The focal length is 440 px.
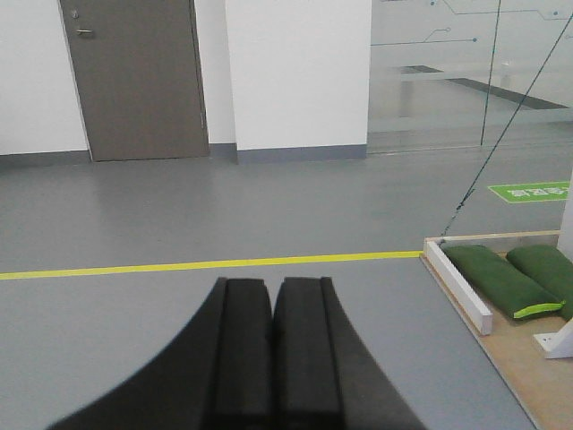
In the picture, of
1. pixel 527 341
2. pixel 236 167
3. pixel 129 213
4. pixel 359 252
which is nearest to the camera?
pixel 527 341

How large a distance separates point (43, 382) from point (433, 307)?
129.2cm

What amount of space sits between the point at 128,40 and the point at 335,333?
340.6 cm

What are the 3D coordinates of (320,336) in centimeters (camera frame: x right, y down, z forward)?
(1.0, 3.3, 10.2)

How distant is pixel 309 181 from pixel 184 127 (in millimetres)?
1141

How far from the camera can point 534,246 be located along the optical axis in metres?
1.764

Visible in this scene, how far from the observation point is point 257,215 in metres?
2.393

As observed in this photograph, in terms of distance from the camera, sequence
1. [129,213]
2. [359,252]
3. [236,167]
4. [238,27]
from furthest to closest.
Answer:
[236,167]
[238,27]
[129,213]
[359,252]

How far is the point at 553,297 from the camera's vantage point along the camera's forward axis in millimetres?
1488

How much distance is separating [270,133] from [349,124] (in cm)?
56.9

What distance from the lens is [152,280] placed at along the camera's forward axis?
1.826 meters

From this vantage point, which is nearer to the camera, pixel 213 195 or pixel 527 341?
pixel 527 341

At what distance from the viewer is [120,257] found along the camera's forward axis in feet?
6.661

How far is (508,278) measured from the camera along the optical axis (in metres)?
1.547

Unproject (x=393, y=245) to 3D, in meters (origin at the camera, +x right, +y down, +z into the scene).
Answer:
(0.536, 0.229, 2.013)

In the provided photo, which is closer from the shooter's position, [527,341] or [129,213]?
[527,341]

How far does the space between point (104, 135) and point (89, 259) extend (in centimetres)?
161.8

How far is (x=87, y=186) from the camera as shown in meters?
2.949

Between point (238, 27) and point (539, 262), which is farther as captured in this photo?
point (238, 27)

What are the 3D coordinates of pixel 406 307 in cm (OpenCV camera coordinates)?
(46.9, 40.1, 158.6)

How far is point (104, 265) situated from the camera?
1965 mm

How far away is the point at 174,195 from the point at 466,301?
179.3 centimetres

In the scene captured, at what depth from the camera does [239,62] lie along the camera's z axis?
2.986 metres
